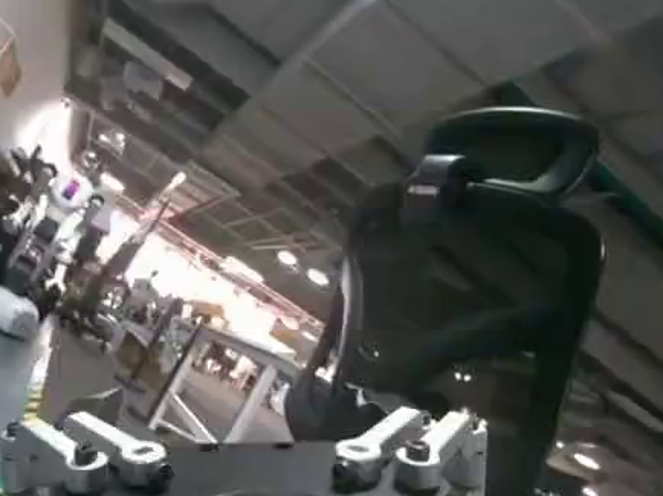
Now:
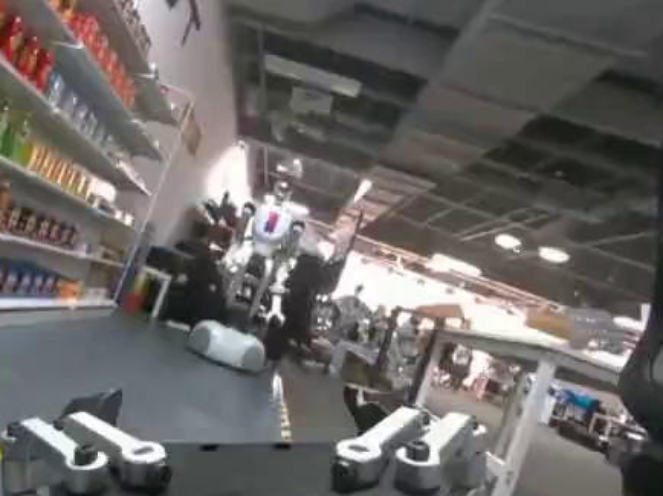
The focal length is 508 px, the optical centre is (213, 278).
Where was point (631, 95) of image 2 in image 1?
[392, 162]
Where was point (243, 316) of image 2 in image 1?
[23, 279]
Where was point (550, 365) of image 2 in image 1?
[274, 369]
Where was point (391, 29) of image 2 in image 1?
[228, 38]
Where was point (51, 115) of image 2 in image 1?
out of view
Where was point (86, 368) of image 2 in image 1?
out of view
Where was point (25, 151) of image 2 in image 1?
out of view
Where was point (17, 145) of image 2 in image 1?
out of view
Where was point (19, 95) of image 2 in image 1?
out of view
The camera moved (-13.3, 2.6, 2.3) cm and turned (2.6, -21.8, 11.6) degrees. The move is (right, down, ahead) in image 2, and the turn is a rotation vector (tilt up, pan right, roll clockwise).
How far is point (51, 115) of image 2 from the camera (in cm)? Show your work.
Match in image 1: out of view, so can't triangulate
Depth ≈ 232.8 cm
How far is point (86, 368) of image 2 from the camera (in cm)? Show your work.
Match in image 1: out of view, so can't triangulate
Depth ≈ 236.8 cm
